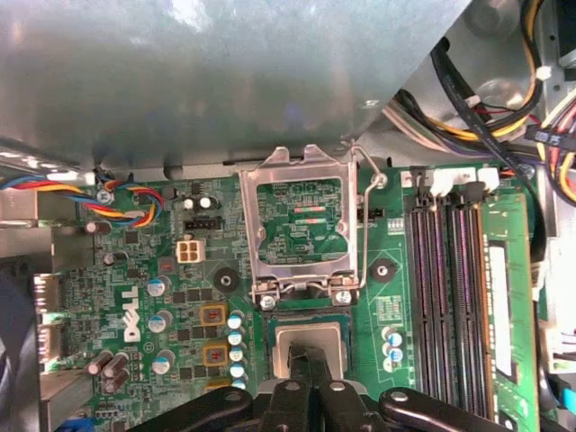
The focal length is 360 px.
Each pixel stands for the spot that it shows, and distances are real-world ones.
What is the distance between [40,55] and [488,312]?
185 mm

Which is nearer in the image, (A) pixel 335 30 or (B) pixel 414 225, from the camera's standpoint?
(A) pixel 335 30

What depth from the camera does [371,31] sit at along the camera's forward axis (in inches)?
2.60

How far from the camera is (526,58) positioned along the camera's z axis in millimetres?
187

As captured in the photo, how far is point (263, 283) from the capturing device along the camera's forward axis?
6.61 inches

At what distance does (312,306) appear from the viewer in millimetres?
171

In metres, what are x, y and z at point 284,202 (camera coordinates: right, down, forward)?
(-0.002, -0.009, 0.174)

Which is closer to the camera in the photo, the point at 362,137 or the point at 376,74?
the point at 376,74

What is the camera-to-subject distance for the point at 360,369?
0.17 meters

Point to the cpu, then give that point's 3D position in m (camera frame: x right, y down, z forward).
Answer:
(310, 340), at (0.010, 0.056, 0.165)

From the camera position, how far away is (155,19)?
58 mm

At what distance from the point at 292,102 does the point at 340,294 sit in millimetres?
100

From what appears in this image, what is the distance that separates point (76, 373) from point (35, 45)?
151mm

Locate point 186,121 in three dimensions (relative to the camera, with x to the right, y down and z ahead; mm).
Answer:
(-32, -32, 112)

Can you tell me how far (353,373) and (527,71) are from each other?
18.1 centimetres

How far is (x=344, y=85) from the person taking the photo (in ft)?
0.30

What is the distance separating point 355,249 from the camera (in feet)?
0.52

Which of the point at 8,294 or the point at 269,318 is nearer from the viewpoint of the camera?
the point at 8,294
